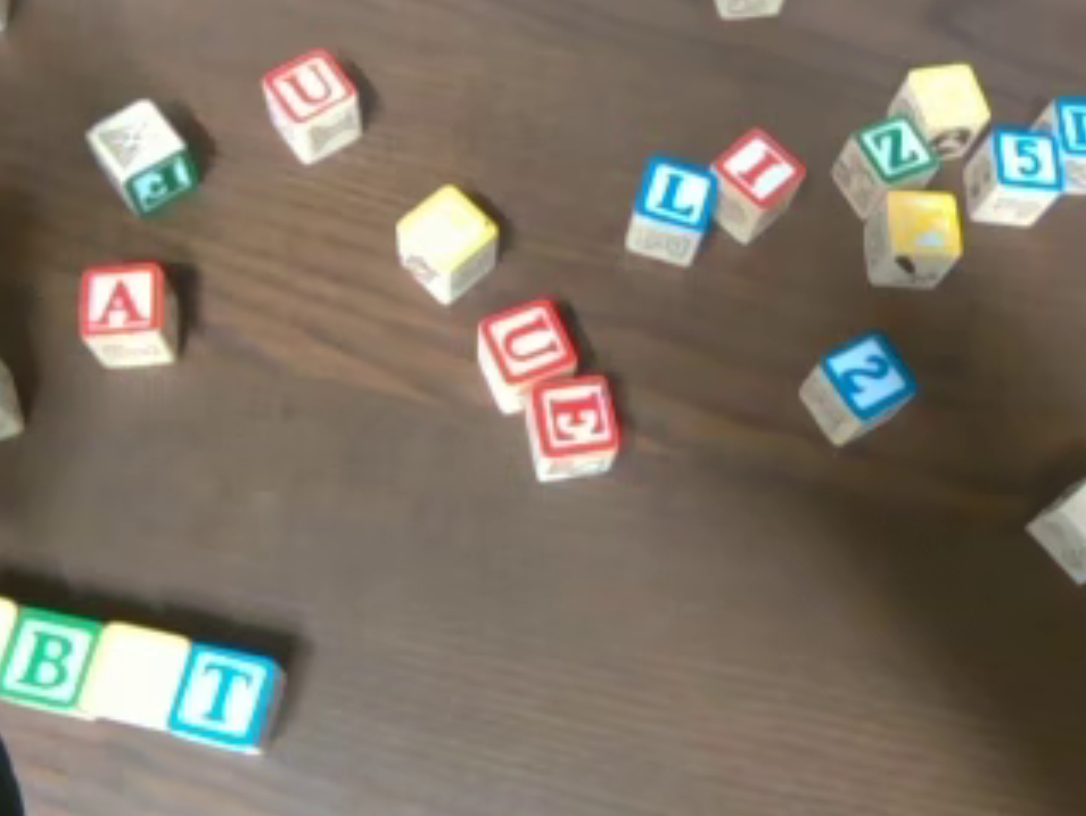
For a robot that picked up the pale yellow-faced cube seen at <449, 237>, which way would it carry it to reach the pale yellow cube seen at <944, 93>, left or right in the frame? Return JSON.
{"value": "right"}
Imagine someone sliding the plain yellow-faced wooden cube seen at <138, 664> over to the pale yellow-faced cube seen at <449, 237>. Right or left, in the image? Return JSON.
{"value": "right"}
Quick check: is the pale yellow-faced cube seen at <449, 237> less than 2 centimeters wide? Return JSON.
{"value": false}
With respect to the picture, does the pale yellow-faced cube seen at <449, 237> head down or up to reach the pale yellow cube seen at <944, 93>? Return JSON.
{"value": "up"}
Is the plain yellow-faced wooden cube seen at <138, 664> too wide to fit between gripper fingers that open to 5 centimeters? Return JSON.
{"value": false}
What vertical direction in the picture is the pale yellow cube seen at <944, 93> from the plain yellow-faced wooden cube seen at <138, 664>, up or down? Return JSON.
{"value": "up"}
